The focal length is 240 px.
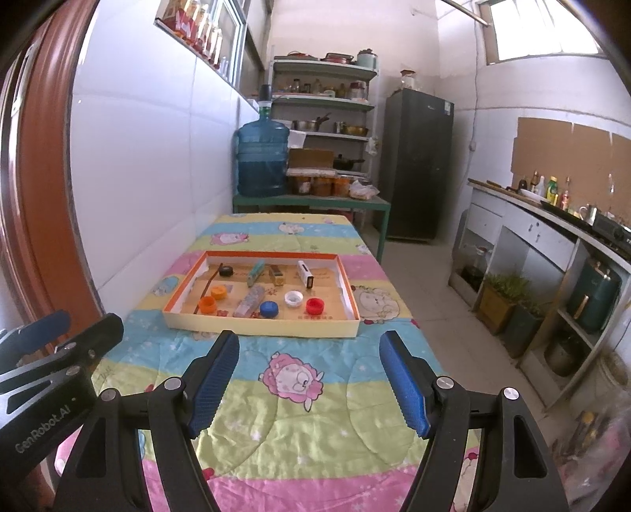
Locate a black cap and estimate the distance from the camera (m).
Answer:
(225, 271), 0.473 m

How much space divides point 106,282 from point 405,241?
2.36 meters

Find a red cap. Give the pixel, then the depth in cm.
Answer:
(315, 304), 41.1 cm

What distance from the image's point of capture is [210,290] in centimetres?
42.3

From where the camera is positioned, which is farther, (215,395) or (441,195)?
(441,195)

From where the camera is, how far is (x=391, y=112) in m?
1.83

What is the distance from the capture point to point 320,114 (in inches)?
82.24

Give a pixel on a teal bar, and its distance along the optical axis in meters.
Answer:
(255, 272), 0.457 meters

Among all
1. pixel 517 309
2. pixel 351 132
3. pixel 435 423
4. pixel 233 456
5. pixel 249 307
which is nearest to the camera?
pixel 435 423

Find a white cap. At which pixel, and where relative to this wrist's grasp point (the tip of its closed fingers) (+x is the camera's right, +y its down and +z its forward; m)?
[294, 297], offset (-0.031, 0.013, 0.292)

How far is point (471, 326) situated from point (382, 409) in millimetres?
1249

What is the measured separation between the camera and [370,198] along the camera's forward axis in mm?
1248

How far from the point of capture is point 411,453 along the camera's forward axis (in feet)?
0.61

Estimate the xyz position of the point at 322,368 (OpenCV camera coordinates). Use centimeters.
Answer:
(1.5, 12.8, 29.8)

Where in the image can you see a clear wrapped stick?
(249, 301)

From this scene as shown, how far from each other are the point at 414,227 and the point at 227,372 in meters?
2.40

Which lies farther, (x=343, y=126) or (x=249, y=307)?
(x=343, y=126)

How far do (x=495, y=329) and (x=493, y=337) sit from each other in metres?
0.06

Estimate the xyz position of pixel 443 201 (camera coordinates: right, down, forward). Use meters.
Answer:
(1.316, -0.676, 2.111)

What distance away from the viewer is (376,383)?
0.911ft

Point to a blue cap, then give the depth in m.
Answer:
(269, 309), 0.377 m

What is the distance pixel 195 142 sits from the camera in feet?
1.97

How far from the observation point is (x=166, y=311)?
1.069 ft
